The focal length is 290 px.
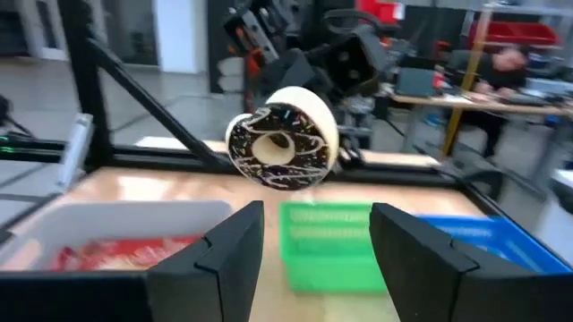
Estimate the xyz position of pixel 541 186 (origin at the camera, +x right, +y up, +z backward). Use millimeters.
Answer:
(2147, -200, -2431)

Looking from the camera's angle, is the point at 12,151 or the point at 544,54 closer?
the point at 12,151

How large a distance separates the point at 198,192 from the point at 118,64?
27.3 cm

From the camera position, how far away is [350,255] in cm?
38.7

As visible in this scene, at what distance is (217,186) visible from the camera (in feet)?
1.78

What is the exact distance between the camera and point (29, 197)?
0.47 metres

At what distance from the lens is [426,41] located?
3247 mm

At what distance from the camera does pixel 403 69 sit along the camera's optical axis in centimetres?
194.7

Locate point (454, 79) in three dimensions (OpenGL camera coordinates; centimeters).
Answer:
(132.7, 67.0, -229.4)

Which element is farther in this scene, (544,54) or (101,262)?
(544,54)

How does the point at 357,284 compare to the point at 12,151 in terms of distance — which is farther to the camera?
the point at 12,151

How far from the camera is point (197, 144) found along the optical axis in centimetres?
57.3

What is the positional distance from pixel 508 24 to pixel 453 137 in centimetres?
251.5

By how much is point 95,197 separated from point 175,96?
3630 mm

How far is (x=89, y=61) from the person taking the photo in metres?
0.50

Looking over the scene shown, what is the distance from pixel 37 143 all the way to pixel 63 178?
0.22m

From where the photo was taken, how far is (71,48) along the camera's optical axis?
48.9cm
